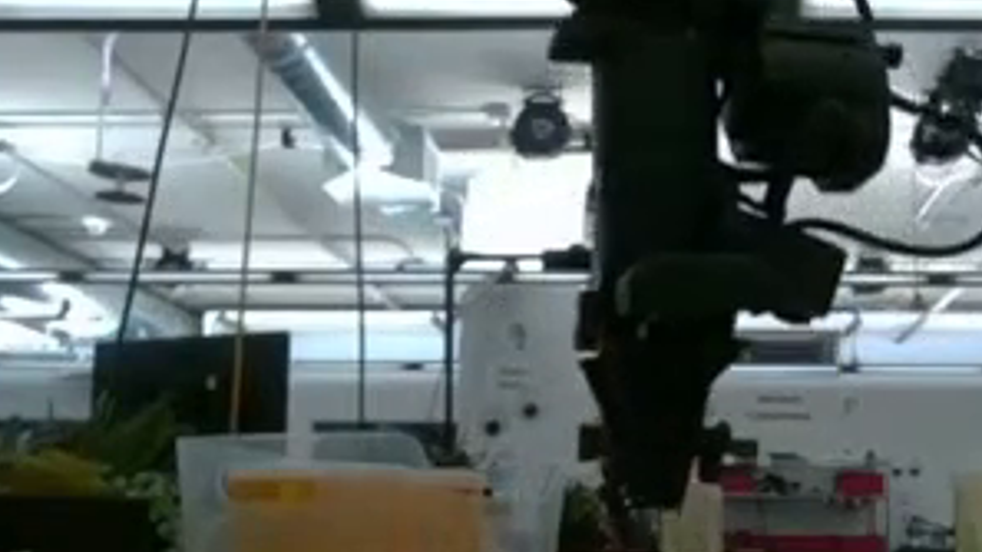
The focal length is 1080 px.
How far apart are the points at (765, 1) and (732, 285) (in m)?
0.150
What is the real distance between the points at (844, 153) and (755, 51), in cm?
6.1
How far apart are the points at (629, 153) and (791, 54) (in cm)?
8.7
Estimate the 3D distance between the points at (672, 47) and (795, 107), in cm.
6.0
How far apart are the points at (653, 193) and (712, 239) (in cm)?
3.4
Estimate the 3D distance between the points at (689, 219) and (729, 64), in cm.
8.8
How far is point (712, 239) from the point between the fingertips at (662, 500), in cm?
11.8
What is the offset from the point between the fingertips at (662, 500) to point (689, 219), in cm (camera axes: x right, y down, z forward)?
1.1, -12.2, -2.2
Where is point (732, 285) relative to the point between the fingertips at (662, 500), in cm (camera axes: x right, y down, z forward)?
2.5, -8.5, -8.8
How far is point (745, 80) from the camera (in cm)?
47.9
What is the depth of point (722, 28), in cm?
48.8
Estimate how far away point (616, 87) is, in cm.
46.6
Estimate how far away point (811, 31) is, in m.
0.498
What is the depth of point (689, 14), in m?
0.532
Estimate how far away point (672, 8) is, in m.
0.494
